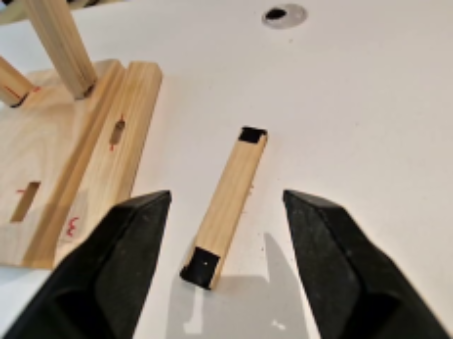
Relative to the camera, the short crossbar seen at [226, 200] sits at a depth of 6.5 inches.
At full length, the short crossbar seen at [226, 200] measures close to 5.2 inches.
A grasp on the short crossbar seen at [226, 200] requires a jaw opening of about 1.0 inches.
